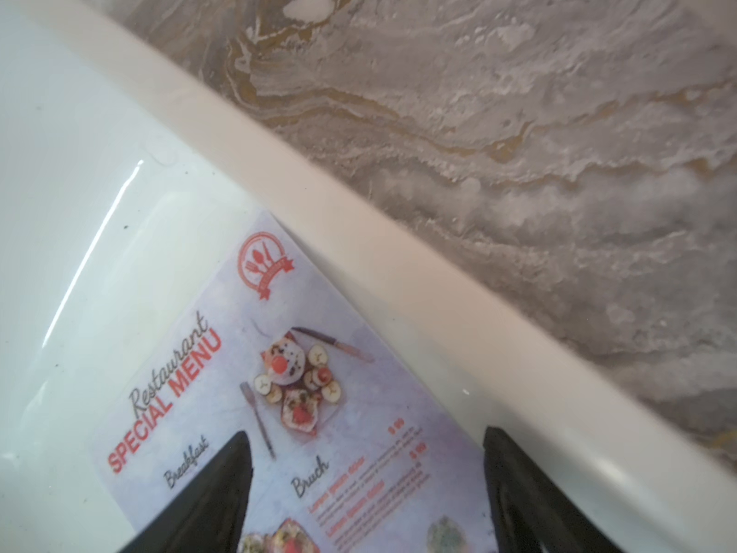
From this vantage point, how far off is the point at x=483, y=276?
Around 101 millimeters.
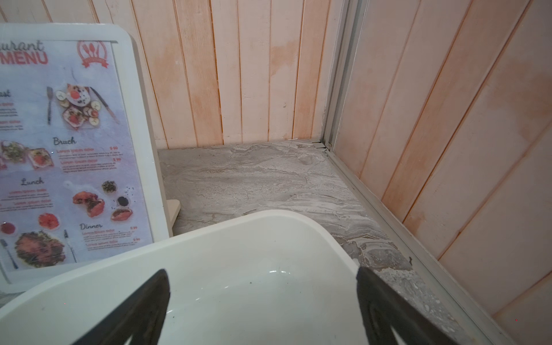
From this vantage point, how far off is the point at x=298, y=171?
Around 376 millimeters.
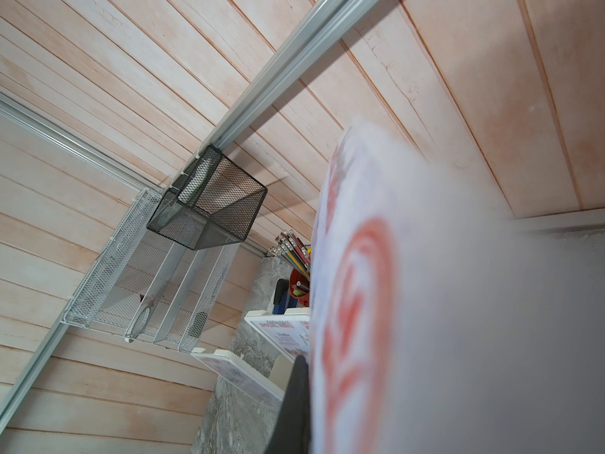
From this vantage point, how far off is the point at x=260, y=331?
Around 422 millimeters.
